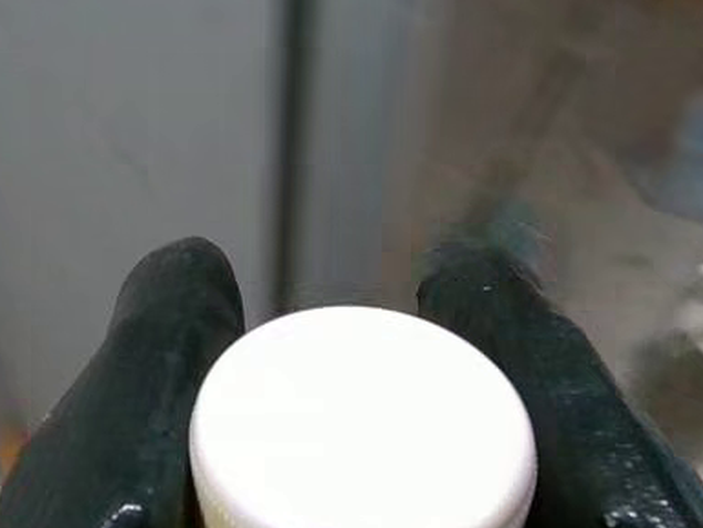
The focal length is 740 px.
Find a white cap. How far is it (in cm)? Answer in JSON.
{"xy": [362, 457], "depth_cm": 5.8}
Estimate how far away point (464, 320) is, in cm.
8.0
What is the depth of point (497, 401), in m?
0.063
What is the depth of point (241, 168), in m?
0.247
